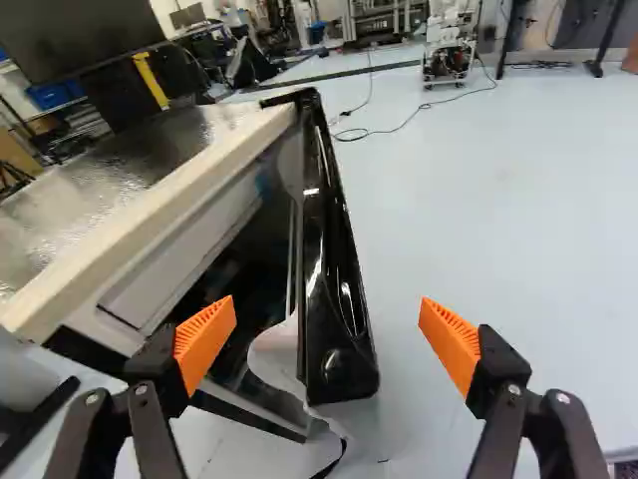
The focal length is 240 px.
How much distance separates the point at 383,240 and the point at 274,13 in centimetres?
770.1

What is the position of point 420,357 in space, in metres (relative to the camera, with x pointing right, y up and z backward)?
(0.309, -0.366, -0.806)

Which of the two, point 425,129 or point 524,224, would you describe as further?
point 425,129

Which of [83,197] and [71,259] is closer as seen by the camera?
[71,259]

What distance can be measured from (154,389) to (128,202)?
23.2 cm

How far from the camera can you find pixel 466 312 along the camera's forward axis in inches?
35.38

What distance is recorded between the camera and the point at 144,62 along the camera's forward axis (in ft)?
9.822

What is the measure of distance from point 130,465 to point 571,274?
5.726ft

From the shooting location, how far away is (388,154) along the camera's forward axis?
6.044 ft

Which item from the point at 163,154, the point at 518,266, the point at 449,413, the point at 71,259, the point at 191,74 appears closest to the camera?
the point at 71,259

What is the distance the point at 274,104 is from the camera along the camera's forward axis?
1.335ft

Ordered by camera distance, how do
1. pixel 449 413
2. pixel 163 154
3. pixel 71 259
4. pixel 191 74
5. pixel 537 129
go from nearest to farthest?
pixel 71 259, pixel 163 154, pixel 449 413, pixel 537 129, pixel 191 74

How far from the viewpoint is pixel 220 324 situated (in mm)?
159

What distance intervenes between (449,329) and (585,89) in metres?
3.350

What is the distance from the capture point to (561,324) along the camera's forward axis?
83.0cm

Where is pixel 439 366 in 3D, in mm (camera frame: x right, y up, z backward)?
(361, -383, -778)

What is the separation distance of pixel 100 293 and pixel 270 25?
8248 millimetres

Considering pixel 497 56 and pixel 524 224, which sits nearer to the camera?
pixel 524 224

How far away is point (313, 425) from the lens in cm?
72.1

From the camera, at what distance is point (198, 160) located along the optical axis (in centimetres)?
29.5

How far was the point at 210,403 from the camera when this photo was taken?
0.341 metres

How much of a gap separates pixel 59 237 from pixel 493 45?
13.124 feet

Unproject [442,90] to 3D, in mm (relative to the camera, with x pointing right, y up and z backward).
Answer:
(1241, 1757, -2581)
